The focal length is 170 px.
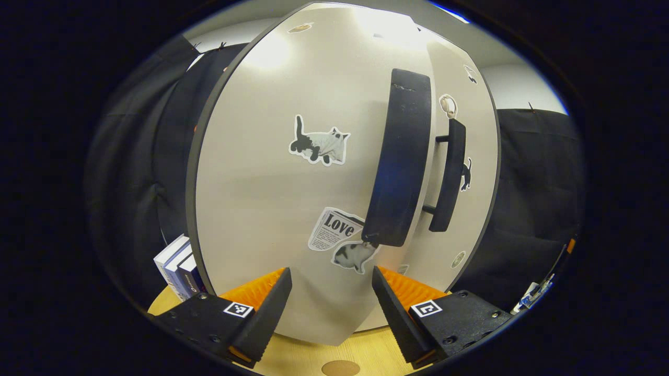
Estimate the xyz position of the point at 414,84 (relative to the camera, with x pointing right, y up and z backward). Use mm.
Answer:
(57, 85, -85)

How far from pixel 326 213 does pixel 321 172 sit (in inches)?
1.61

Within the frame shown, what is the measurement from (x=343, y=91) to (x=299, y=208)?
0.399ft

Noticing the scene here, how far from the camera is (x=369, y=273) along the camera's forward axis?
160mm

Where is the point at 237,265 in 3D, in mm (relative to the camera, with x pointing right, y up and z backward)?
(-102, -89, -138)

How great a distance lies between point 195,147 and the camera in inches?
4.17

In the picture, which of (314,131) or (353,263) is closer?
(314,131)

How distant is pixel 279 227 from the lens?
0.138m

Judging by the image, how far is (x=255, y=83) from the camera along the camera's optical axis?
10.5cm

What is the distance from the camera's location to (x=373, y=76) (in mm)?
122

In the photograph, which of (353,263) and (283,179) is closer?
(283,179)

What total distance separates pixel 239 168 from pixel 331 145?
0.079m

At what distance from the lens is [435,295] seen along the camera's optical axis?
0.077 meters

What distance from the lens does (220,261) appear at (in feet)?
0.438

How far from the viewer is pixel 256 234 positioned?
136 mm

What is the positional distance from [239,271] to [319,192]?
0.437 ft

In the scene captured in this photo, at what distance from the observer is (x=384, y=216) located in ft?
0.353

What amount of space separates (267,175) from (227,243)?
0.089 metres

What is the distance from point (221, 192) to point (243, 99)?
93mm

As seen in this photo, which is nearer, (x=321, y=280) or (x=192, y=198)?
(x=192, y=198)

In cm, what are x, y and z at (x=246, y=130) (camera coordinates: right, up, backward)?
(-7.1, 5.6, -11.4)
